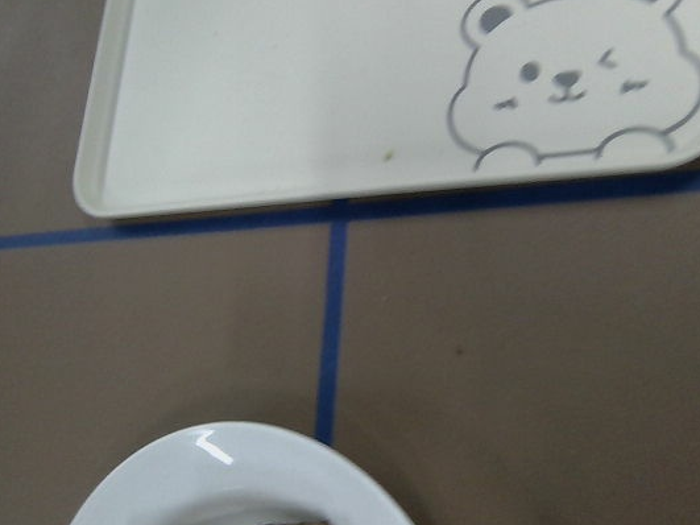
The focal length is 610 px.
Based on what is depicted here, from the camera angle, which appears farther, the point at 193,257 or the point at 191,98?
the point at 191,98

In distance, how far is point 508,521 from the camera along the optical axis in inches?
11.14

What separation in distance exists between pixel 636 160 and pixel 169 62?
0.303m

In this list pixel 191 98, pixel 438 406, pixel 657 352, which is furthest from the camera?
pixel 191 98

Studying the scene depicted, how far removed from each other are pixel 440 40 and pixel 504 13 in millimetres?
37

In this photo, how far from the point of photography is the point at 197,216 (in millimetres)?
380

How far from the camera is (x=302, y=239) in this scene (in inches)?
13.85

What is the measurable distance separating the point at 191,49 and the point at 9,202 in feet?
0.574

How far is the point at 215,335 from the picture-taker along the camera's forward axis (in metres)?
0.356

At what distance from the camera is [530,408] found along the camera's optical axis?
292mm

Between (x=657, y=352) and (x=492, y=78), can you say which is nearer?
(x=657, y=352)

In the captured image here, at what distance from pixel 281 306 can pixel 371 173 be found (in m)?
0.091

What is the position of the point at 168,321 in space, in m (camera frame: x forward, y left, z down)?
(0.369, 0.111, 0.036)

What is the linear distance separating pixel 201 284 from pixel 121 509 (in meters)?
0.130

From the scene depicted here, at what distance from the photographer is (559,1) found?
0.337 meters

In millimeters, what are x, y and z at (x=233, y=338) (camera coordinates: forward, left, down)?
(351, 67, 44)

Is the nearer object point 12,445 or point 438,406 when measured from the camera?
point 438,406

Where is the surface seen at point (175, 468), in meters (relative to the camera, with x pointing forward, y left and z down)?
(0.297, 0.085, 0.101)

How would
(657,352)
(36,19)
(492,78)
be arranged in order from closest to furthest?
1. (657,352)
2. (492,78)
3. (36,19)

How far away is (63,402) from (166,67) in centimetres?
23.3

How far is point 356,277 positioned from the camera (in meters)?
0.336

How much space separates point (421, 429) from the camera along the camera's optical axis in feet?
1.003

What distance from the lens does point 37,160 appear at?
1.439 ft
